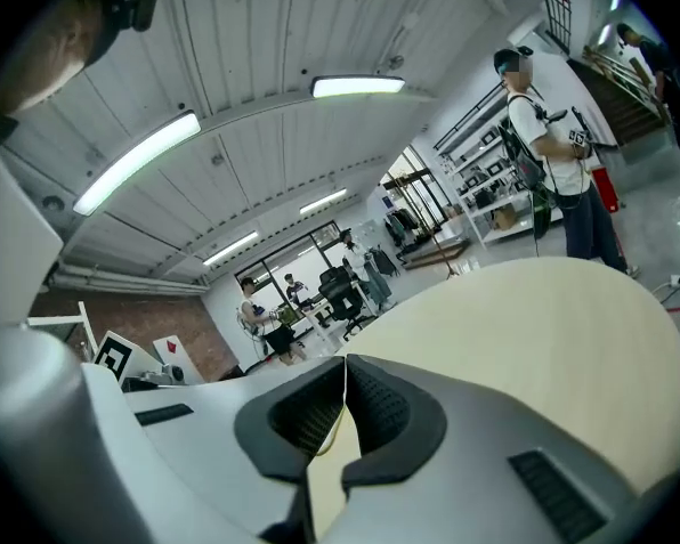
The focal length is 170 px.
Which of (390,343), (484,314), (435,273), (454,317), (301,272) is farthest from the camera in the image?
(301,272)

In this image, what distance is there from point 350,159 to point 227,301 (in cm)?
490.8

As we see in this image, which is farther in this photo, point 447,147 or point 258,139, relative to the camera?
point 447,147

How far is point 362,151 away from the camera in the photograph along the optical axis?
10.747ft

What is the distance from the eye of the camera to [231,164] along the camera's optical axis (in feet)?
5.959

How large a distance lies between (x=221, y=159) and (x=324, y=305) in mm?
2465

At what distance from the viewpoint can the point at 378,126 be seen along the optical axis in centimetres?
262.3

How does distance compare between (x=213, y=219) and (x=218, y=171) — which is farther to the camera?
(x=213, y=219)

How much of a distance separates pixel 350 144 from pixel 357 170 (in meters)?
0.962

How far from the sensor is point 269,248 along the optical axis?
15.694 ft

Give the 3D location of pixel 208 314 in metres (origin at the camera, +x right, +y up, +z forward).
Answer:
(-3.767, -1.208, 4.216)

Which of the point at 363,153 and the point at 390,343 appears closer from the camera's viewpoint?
the point at 390,343

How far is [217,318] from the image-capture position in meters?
4.318

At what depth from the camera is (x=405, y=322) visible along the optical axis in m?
0.680

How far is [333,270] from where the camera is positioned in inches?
104.78

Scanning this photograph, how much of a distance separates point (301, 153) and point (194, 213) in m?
1.920

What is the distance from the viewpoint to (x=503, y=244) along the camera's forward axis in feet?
7.291

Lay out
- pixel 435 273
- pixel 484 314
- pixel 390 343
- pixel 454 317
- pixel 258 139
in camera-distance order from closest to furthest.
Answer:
pixel 484 314, pixel 454 317, pixel 390 343, pixel 258 139, pixel 435 273

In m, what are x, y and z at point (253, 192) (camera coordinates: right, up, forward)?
(-1.485, 1.369, 2.656)

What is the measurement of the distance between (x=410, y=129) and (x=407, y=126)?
91 mm

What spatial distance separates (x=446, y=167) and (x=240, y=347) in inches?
253.79

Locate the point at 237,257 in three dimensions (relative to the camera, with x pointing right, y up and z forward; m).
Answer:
(-2.932, 0.422, 4.572)

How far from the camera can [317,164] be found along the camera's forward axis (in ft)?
9.730
